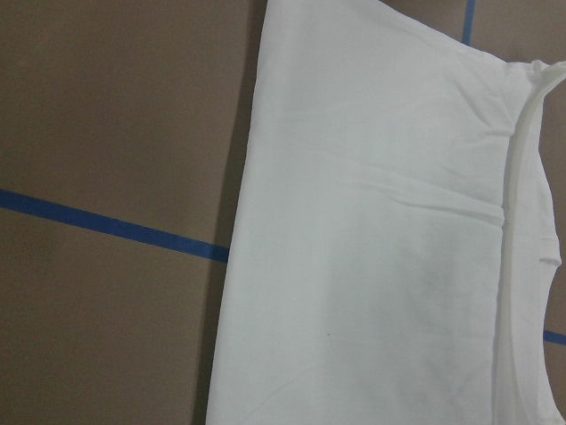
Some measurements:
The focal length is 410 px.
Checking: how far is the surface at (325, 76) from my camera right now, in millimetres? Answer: Around 329 millimetres
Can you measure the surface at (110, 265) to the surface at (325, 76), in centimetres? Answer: Around 21.1 centimetres
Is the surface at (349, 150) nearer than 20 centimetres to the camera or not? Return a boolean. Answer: False
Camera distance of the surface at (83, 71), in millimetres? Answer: Around 259 millimetres
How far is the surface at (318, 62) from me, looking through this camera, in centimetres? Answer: Around 32.8 centimetres
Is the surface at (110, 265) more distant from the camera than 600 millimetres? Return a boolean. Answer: False
